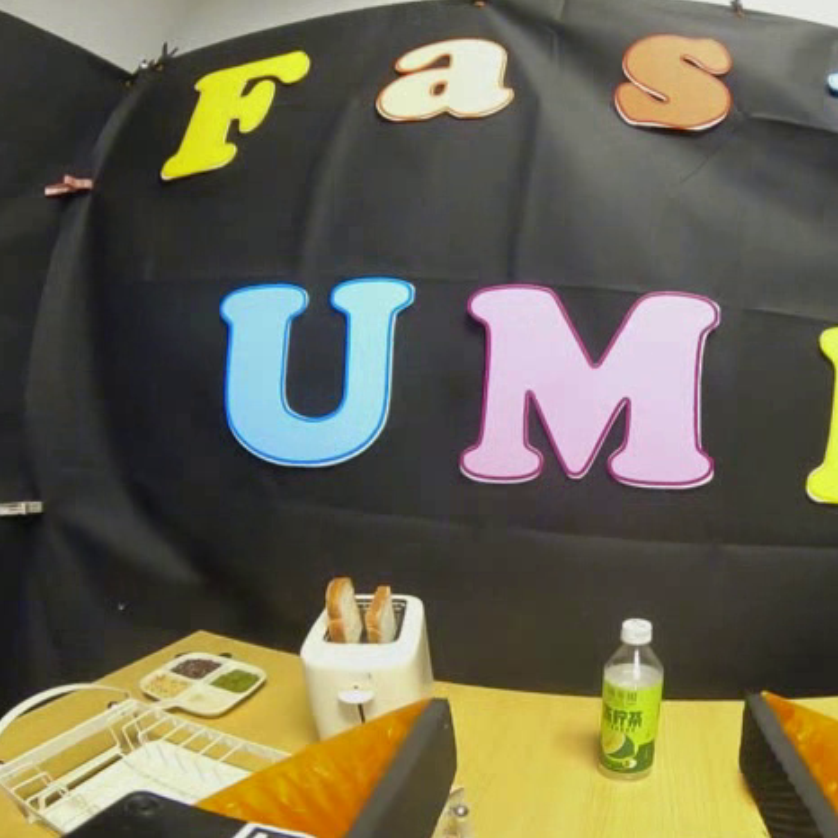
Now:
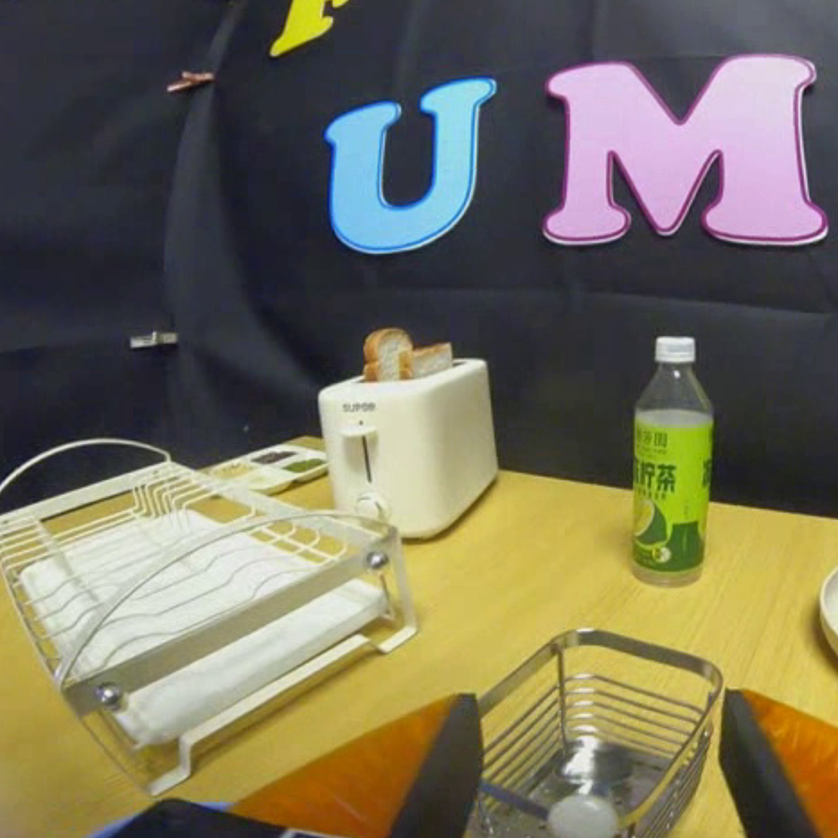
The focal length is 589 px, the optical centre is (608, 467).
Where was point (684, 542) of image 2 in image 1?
[645, 753]
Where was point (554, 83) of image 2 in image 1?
[476, 303]
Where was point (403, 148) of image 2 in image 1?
[311, 347]
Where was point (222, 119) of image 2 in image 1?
[97, 245]
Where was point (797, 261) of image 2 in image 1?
[685, 500]
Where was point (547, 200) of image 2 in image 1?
[464, 433]
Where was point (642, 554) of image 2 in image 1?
[612, 763]
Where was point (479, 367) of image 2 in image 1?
[419, 607]
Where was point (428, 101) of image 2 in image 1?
[341, 295]
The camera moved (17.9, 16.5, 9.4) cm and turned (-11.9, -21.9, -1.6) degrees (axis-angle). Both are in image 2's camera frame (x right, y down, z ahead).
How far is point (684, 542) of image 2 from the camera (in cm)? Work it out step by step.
Same point in image 1: (645, 753)
Lens distortion: too large to triangulate
Estimated depth ≈ 43.6 cm
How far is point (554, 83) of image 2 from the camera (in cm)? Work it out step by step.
Same point in image 1: (476, 303)
Lens distortion: too large to triangulate
Estimated depth ≈ 61.2 cm
